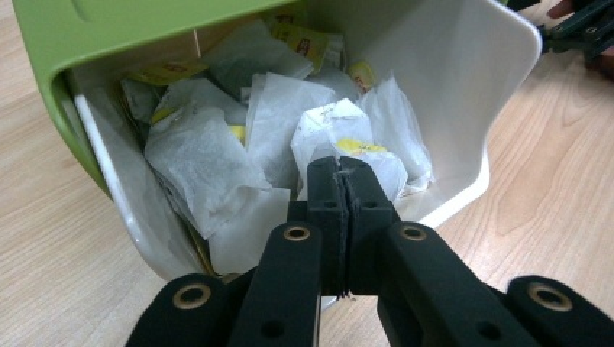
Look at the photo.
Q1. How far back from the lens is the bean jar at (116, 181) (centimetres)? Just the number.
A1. Not in frame

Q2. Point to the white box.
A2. (462, 93)

